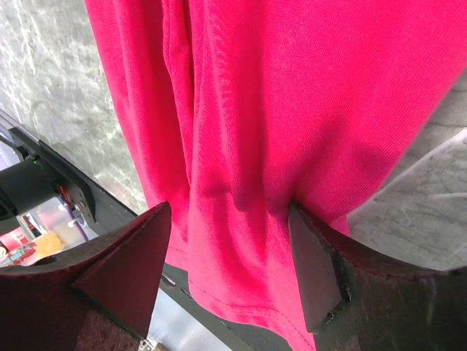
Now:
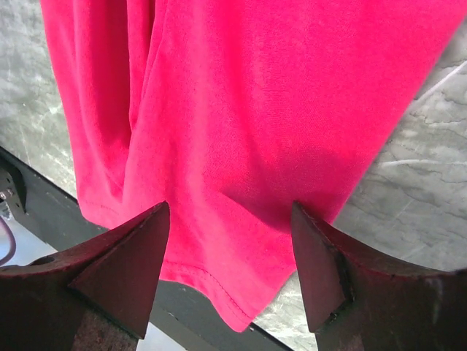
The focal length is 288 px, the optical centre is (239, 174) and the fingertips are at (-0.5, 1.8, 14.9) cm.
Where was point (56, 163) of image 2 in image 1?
[116, 181]
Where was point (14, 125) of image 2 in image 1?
[82, 148]
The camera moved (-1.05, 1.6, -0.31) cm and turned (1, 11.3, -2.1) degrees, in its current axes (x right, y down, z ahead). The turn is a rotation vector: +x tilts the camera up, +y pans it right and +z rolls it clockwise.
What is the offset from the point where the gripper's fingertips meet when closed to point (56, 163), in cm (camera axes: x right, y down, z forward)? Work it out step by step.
Match in image 1: (116, 181)
Lens distortion: small
With the camera's turn undone = (116, 181) rotated by (-1, -11.3, 2.1) degrees = (41, 181)
Parallax in y = 181 − 163 = 18 px
Pixels from centre = 181 − 174 = 7 px
Depth = (focal length × move down − pixels from centre × move ahead) / parallax = (288 × 1.6 − 7 × (-0.31)) / 18 = (460.8 − (-2.17)) / 18 = 462.97 / 18 = 25.7 cm
Right of the camera ≈ -16.6 cm
Down from the camera ≈ -1.0 cm
From the fingertips = (right, down, depth) − fingertips = (-16.6, -1.0, 25.7) − (-0.5, 1.8, 14.9) = (-16.1, -2.8, 10.8) cm
Between the fingers? no
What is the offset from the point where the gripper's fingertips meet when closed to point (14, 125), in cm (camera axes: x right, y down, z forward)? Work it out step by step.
Match in image 1: (82, 148)
Lens distortion: small
With the camera's turn undone = (82, 148) rotated by (-1, -11.3, 2.1) degrees = (0, 142)
Parallax in y = 142 − 125 = 17 px
Pixels from centre = 142 − 174 = -32 px
Depth = (focal length × move down − pixels from centre × move ahead) / parallax = (288 × 1.6 − (-32) × (-0.31)) / 17 = (460.8 − 9.92) / 17 = 450.88 / 17 = 26.5 cm
Right of the camera ≈ -21.0 cm
Down from the camera ≈ -4.5 cm
From the fingertips = (right, down, depth) − fingertips = (-21.0, -4.5, 26.5) − (-0.5, 1.8, 14.9) = (-20.5, -6.3, 11.6) cm
Between the fingers? no
